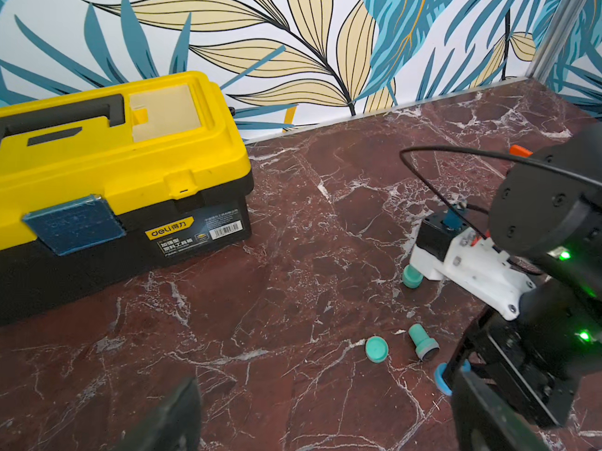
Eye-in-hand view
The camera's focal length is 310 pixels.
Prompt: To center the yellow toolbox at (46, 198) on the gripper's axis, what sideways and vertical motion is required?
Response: 10.3 in left, 1.5 in down

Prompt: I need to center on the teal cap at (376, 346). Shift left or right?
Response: right

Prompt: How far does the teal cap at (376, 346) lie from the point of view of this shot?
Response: approx. 14.7 in

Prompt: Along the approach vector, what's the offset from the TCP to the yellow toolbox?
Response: approx. 8.0 in

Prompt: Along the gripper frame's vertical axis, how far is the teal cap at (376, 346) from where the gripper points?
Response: 8.6 in down

